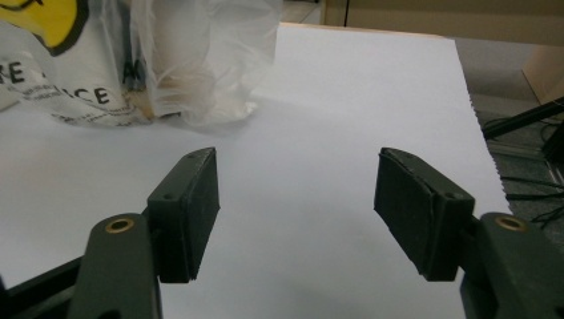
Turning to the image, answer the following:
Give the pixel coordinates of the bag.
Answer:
(133, 60)

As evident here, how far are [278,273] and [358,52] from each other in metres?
0.288

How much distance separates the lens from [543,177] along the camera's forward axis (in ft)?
3.691

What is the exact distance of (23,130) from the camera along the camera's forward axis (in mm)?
250

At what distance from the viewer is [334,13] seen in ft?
4.650

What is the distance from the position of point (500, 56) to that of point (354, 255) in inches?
93.37

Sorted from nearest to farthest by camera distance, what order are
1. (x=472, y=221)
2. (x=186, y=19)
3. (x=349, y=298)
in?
(x=472, y=221)
(x=349, y=298)
(x=186, y=19)

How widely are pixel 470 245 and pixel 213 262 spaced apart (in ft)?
0.375

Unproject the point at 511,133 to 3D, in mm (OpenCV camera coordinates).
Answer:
(1058, -117, 1319)

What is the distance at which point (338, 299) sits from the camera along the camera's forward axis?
12.8 cm

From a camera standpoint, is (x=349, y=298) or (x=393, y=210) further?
(x=349, y=298)

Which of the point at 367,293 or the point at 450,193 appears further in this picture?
the point at 367,293

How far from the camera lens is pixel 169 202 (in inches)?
2.75

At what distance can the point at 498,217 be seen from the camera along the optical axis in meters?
0.067

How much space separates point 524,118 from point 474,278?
1423 millimetres

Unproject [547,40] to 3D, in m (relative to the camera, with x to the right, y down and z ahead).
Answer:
(1.150, -0.514, 1.246)

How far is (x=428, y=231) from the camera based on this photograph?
2.98 inches

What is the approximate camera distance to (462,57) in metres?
1.905
